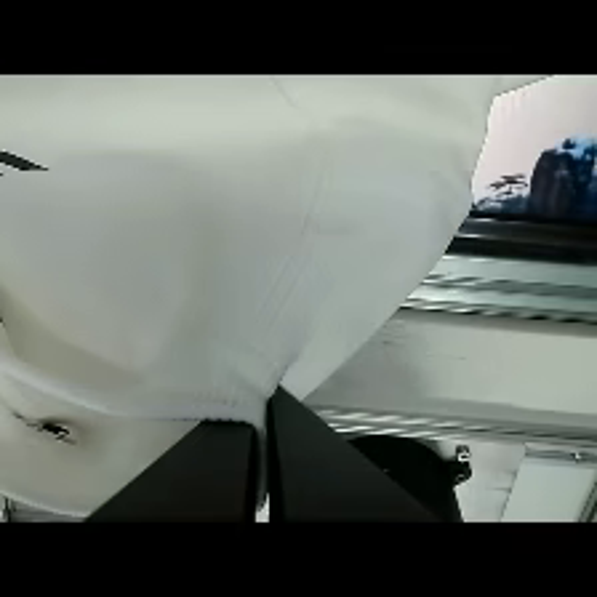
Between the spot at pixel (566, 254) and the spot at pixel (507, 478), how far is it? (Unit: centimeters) around 18.0 centimeters
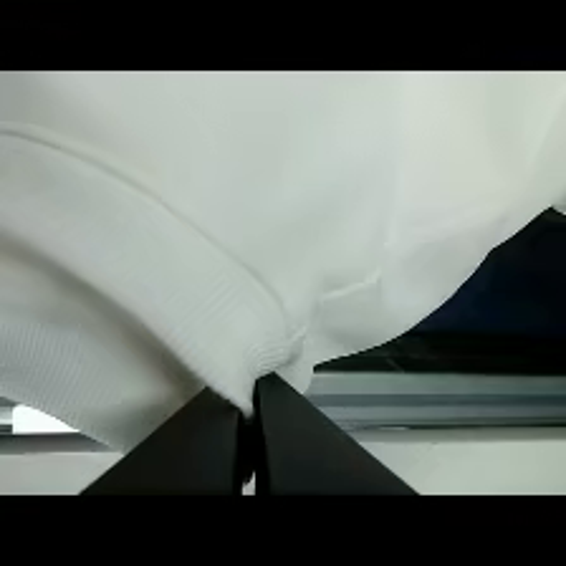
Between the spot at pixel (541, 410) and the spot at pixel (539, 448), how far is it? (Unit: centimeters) around 3.3 centimeters
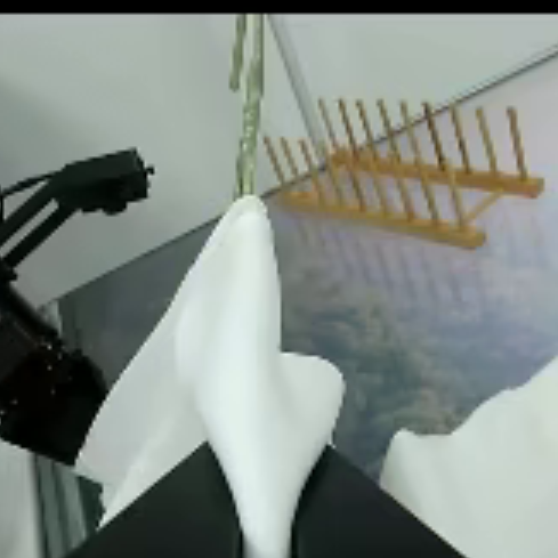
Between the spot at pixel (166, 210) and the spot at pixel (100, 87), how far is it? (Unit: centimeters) around 24.7 centimeters
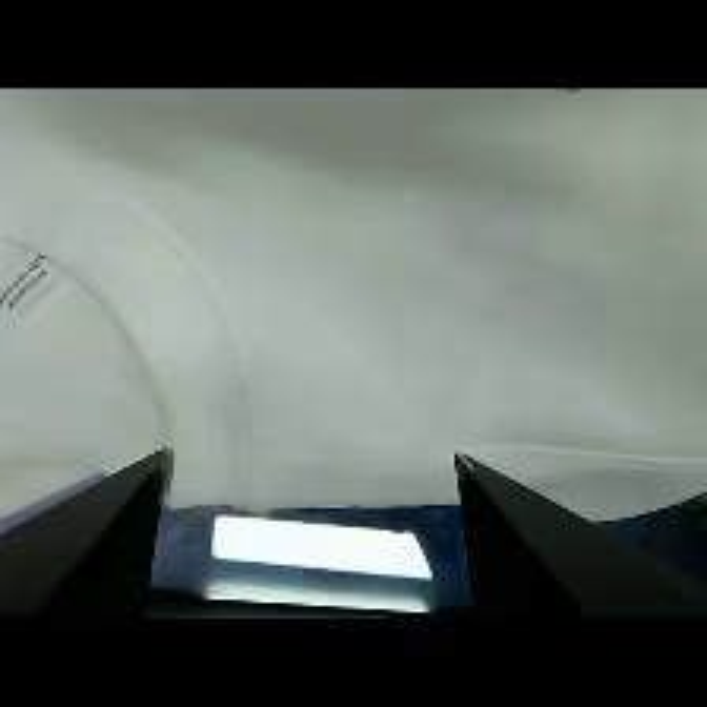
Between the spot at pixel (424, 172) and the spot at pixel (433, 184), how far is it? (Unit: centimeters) around 0.5 centimeters
